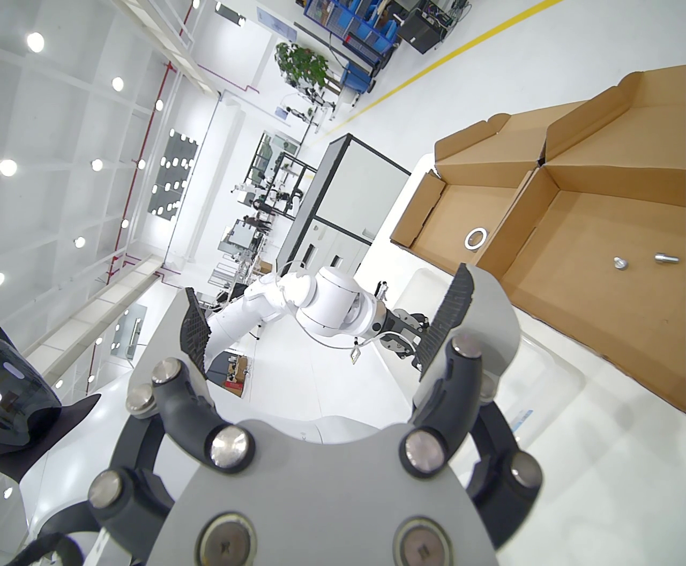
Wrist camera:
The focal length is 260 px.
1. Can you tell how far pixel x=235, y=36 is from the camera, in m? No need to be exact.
4.81 m
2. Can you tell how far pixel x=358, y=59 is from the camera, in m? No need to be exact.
4.98 m
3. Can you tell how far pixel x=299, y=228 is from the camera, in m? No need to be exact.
1.14 m
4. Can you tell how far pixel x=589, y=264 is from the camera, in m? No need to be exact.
0.33 m
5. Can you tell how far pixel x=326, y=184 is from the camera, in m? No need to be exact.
1.07 m
